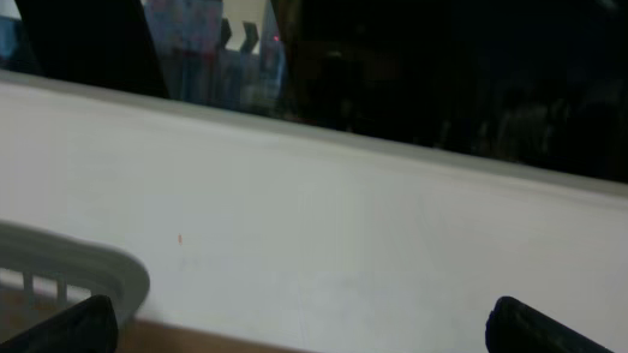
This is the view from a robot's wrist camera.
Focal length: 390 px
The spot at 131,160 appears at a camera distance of 60 cm.
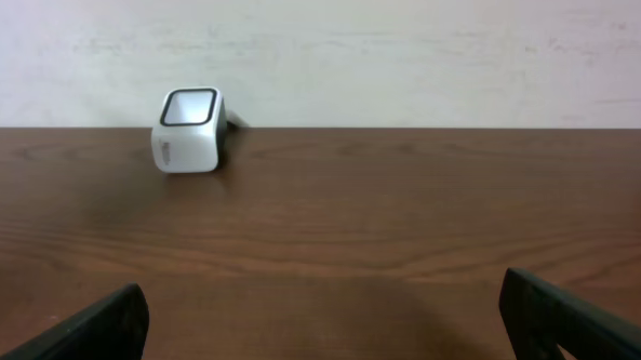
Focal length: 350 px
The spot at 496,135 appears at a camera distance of 57 cm.
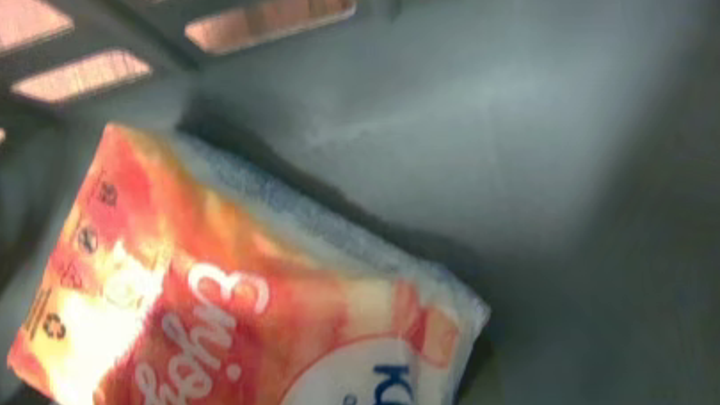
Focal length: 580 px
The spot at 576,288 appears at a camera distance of 12 cm.
